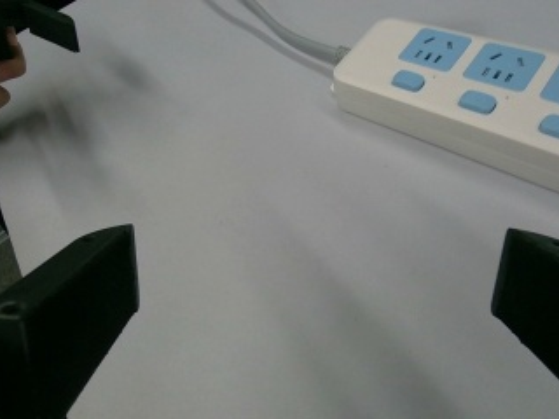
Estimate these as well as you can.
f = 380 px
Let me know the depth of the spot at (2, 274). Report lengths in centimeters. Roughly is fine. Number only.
111
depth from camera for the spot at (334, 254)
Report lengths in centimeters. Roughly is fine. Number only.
22
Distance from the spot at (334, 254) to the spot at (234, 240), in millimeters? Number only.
63
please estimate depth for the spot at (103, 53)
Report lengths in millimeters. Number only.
389
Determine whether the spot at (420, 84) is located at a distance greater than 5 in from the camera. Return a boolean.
True
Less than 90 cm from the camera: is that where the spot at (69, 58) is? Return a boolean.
True
